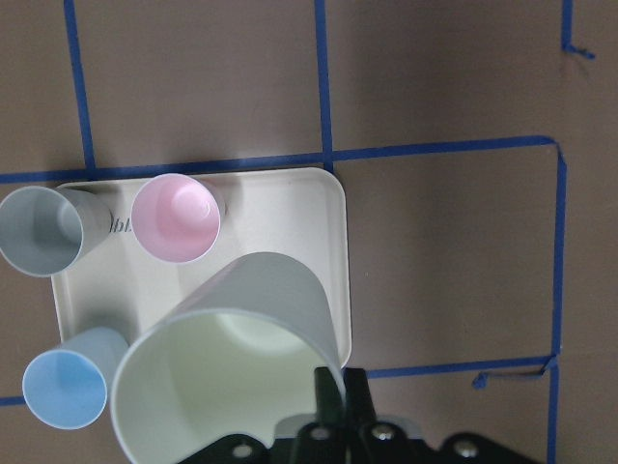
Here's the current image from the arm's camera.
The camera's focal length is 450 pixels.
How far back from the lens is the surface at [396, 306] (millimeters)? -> approx. 487 millimeters
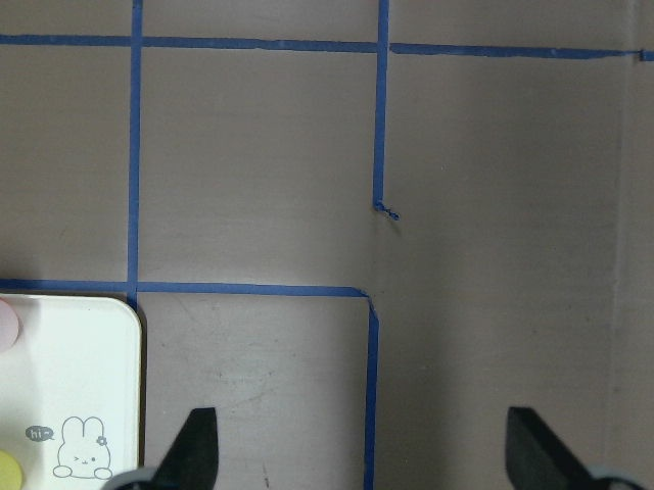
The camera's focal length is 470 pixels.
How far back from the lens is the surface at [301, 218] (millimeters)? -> approx. 470 millimeters
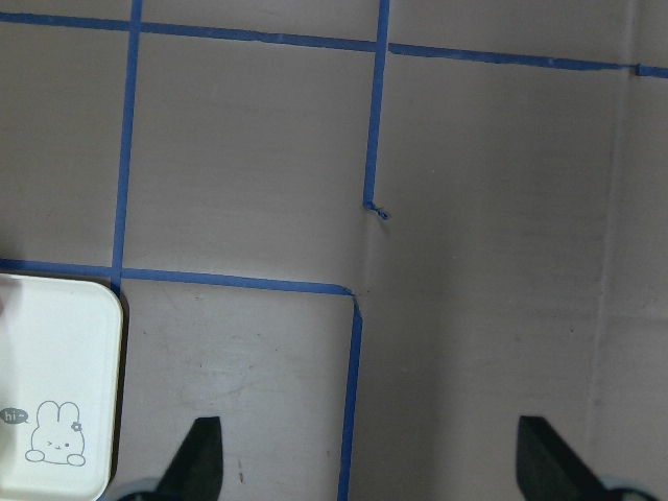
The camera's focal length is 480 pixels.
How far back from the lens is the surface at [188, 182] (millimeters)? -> approx. 477 millimeters
